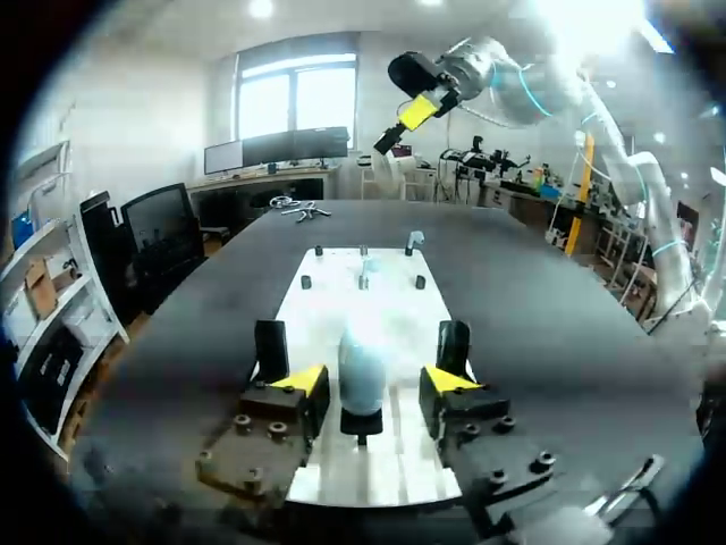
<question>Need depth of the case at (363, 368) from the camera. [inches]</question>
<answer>3.8</answer>
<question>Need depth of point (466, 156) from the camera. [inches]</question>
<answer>59.1</answer>
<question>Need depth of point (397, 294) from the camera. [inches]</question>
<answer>9.4</answer>
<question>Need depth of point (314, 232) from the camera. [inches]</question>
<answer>16.6</answer>
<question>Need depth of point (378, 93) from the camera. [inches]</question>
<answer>80.8</answer>
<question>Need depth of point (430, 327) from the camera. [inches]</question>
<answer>7.8</answer>
